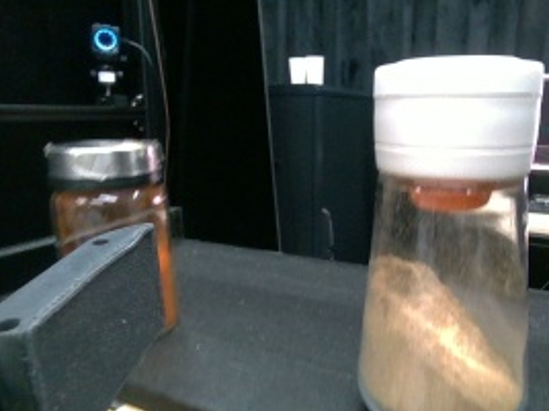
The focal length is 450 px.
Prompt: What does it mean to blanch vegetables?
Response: Boil them briefly, then cool them in ice water.

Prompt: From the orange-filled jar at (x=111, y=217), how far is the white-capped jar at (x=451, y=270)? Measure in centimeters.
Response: 16.7

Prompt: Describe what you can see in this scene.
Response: Two jars stand on a dark surface: an amber-brown one with a silver lid on the left, and a clear one with a white cap and tan powder inside on the right. A dark gripper part reaches in at the lower left. Behind them are dark curtains, a black cabinet with two small white objects on top, and a device with a glowing blue ring.

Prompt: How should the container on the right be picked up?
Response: Grip its body gently, keeping it upright.

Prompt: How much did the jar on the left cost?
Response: I can't tell the jar's price from the photo.

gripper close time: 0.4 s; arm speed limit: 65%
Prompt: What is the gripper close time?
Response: The gripper close time is 0.4 s.

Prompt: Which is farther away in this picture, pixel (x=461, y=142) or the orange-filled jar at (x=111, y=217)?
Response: orange-filled jar at (x=111, y=217)

